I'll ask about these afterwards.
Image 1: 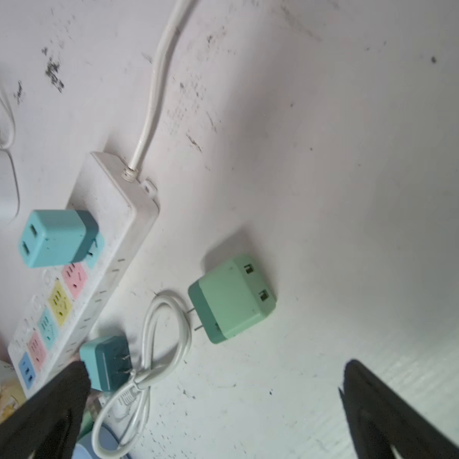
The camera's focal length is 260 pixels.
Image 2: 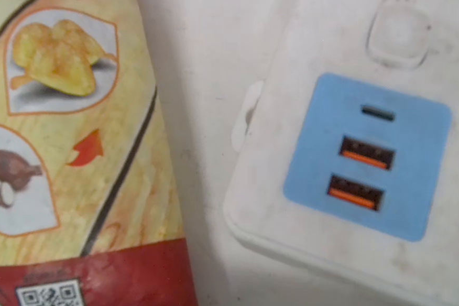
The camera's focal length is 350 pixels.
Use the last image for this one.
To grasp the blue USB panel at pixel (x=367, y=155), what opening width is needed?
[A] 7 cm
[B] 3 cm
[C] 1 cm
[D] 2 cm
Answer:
[B]
